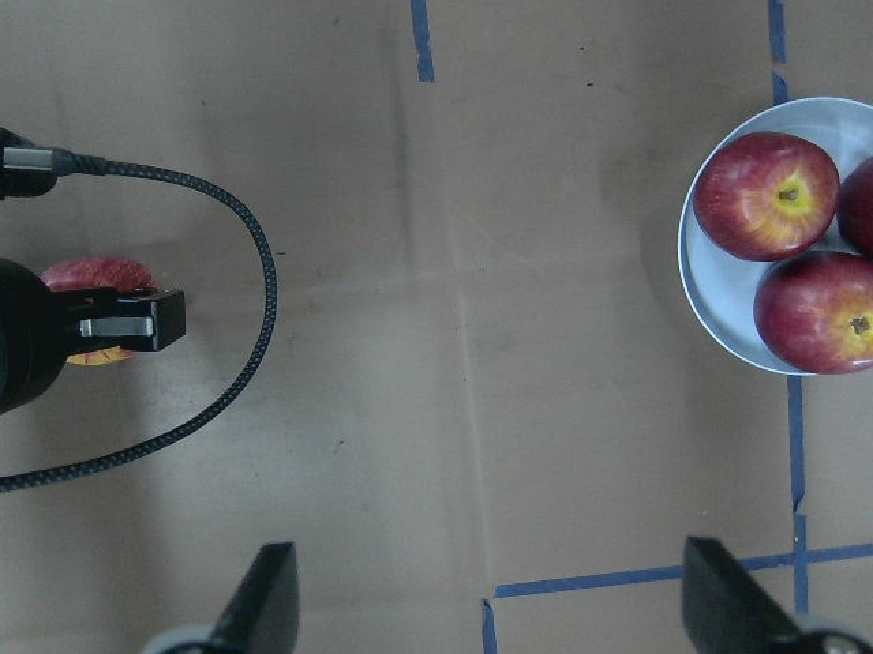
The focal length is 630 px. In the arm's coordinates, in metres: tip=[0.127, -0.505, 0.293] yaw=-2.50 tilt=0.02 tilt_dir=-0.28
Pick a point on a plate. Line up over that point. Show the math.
Plate: at (719, 282)
Spot straight below the gripper: (464, 378)
Offset right in the picture ≈ 0.178 m
Offset up in the picture ≈ 0.065 m
Picture right, in the arm's axes = (cos(yaw), sin(yaw)) = (cos(-2.50), sin(-2.50)) = (-0.801, -0.598)
Picture up, in the arm's axes = (-sin(yaw), cos(yaw)) = (0.598, -0.801)
Move = offset right · picture right + offset up · picture up = 0.178 · (-0.801, -0.598) + 0.065 · (0.598, -0.801) = (-0.104, -0.159) m
Target = tip + move = (0.127, -0.505) + (-0.104, -0.159) = (0.023, -0.664) m
Distance to move = √((-0.104)² + (-0.159)²) = 0.190 m
Lined up before the move (within 0.02 m)? 0.190 ≥ 0.02, so no
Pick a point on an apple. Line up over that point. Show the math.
Apple: at (768, 190)
Spot straight below the gripper: (464, 378)
Offset right in the picture ≈ 0.176 m
Offset up in the picture ≈ 0.119 m
Picture right, in the arm's axes = (cos(yaw), sin(yaw)) = (cos(-2.50), sin(-2.50)) = (-0.801, -0.598)
Picture up, in the arm's axes = (-sin(yaw), cos(yaw)) = (0.598, -0.801)
Move = offset right · picture right + offset up · picture up = 0.176 · (-0.801, -0.598) + 0.119 · (0.598, -0.801) = (-0.070, -0.201) m
Target = tip + move = (0.127, -0.505) + (-0.070, -0.201) = (0.057, -0.706) m
Distance to move = √((-0.070)² + (-0.201)²) = 0.213 m
Lined up before the move (within 0.02 m)? 0.213 ≥ 0.02, so no
